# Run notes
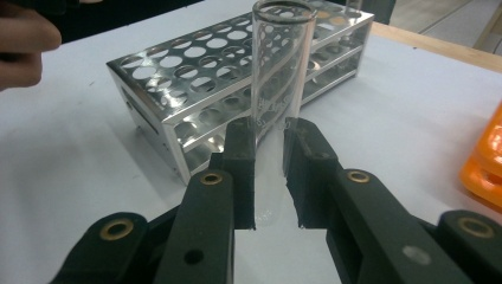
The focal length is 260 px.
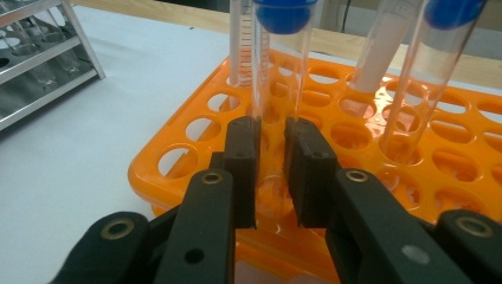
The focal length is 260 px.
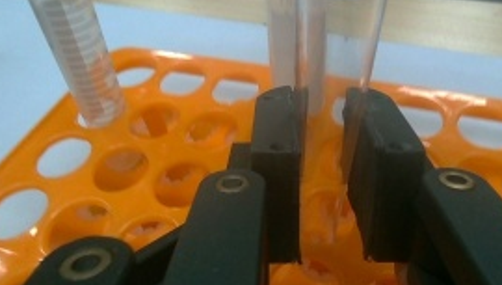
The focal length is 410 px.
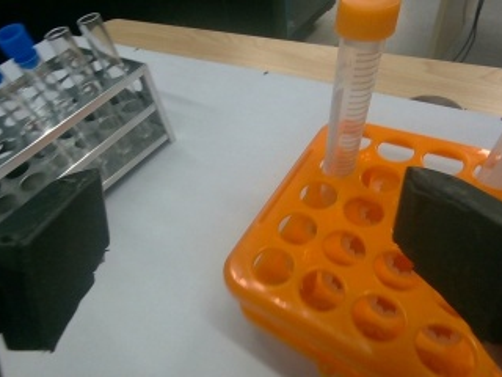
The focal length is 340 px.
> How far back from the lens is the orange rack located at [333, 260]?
149 mm
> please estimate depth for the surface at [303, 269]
147 mm
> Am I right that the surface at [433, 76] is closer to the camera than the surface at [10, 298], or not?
nope
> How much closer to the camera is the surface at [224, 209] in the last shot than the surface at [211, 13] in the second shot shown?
153 mm
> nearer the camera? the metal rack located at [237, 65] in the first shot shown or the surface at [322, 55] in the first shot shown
the metal rack located at [237, 65] in the first shot shown
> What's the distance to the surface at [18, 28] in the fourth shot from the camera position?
177 mm
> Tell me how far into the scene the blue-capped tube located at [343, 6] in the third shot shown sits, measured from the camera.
49 mm
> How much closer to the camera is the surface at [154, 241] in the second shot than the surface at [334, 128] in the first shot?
191 mm
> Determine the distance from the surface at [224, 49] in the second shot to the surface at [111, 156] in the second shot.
163 mm
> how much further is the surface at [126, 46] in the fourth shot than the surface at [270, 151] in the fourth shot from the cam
224 mm
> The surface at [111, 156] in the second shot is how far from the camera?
178 mm
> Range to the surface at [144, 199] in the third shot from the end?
110 mm
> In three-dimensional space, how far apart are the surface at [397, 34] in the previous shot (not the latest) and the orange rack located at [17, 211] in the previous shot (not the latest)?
250 mm
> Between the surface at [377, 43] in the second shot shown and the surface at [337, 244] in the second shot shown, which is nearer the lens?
the surface at [337, 244] in the second shot shown
